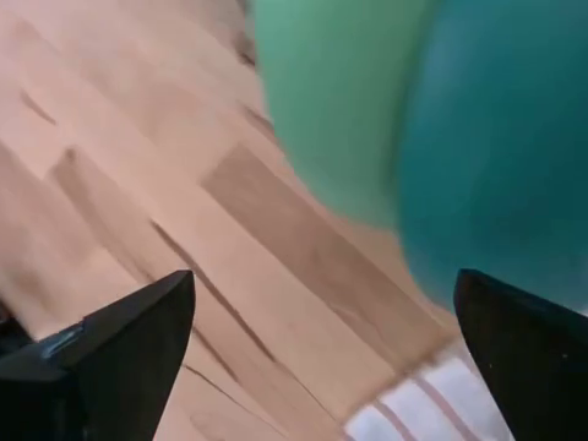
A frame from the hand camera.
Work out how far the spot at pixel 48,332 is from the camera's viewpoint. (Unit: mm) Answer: The spot at pixel 48,332 sits about 320 mm away.
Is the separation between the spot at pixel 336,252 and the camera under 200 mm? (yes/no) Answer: No
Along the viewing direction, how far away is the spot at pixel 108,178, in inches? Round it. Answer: The depth is 12 in.
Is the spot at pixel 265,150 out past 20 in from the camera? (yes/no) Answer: No
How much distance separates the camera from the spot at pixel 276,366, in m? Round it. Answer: That's 0.29 m.
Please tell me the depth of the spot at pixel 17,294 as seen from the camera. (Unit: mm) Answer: Close to 324 mm.
